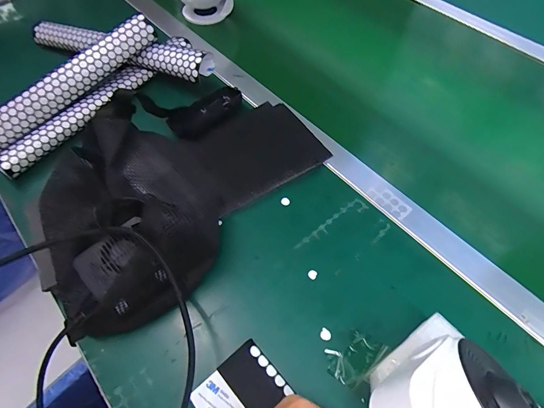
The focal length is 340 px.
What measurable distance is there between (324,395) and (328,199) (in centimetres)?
21.4

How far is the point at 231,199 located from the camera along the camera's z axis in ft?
1.323

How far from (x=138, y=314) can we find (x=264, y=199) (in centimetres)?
19.1

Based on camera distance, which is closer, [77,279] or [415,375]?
[415,375]

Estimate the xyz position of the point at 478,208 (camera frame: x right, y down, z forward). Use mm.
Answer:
(861, 19, 1427)

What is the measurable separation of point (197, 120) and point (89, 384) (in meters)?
0.412

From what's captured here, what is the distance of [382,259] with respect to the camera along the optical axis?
38.6 cm

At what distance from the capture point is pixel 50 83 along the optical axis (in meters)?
0.448

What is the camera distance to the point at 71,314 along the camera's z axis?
1.109 feet

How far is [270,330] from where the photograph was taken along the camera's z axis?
1.145 ft

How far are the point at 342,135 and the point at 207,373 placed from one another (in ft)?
4.050

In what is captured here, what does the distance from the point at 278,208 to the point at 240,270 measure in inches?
3.59

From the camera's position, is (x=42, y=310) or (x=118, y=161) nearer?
(x=118, y=161)

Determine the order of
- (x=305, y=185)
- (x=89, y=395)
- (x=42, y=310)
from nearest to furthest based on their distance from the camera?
1. (x=305, y=185)
2. (x=89, y=395)
3. (x=42, y=310)

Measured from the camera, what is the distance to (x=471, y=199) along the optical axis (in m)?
1.446

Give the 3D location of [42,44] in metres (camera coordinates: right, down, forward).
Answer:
(-0.379, -0.264, 0.568)

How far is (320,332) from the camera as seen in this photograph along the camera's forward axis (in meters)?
0.346

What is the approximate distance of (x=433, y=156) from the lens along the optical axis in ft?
4.819

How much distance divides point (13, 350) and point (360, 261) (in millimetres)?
801

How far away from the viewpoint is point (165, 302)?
0.355 meters

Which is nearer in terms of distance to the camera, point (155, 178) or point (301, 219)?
point (155, 178)

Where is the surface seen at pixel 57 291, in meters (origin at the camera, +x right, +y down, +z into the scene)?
(-0.222, 0.090, 0.354)

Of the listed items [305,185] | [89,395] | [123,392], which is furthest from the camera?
[89,395]
